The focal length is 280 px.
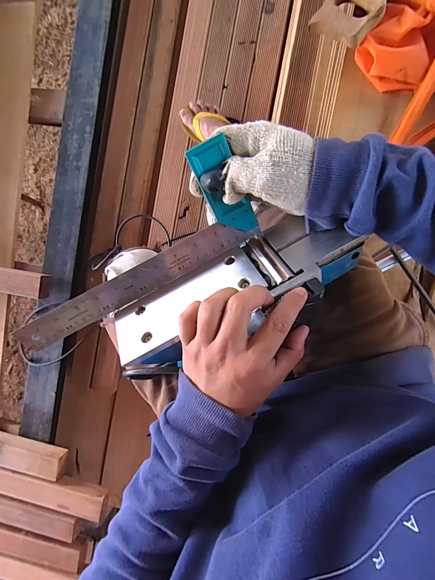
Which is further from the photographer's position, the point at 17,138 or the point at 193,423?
the point at 17,138

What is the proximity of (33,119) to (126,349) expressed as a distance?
0.893 meters

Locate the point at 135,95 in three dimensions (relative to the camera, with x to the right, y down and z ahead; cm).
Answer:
(-24.6, -58.2, 85.5)

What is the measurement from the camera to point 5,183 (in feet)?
2.718

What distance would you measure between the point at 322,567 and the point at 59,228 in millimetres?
912

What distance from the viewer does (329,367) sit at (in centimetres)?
34.2

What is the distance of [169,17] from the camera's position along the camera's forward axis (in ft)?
2.785

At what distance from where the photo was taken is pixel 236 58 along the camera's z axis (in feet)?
2.663

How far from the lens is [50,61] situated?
6.189 feet

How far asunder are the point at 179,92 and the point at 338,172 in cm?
78.8

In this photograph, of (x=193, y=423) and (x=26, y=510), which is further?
(x=26, y=510)

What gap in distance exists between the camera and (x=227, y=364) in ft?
0.766

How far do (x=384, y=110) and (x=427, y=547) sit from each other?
1.961 ft

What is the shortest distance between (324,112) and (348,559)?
2.090ft

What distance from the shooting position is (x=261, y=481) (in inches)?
9.91

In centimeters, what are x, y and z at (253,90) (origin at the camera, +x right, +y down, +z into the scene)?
(10.2, -56.2, 80.3)

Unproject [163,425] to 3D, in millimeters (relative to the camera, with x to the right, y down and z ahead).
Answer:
(-52, 132, 275)

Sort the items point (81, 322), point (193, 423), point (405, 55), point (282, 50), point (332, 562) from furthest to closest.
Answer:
point (282, 50)
point (405, 55)
point (81, 322)
point (193, 423)
point (332, 562)

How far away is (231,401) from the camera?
24.7cm

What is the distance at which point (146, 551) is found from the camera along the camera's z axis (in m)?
0.251

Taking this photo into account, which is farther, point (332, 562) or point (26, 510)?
point (26, 510)

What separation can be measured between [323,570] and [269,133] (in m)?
0.324

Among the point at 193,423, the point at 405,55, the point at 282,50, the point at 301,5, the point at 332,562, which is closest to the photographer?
the point at 332,562
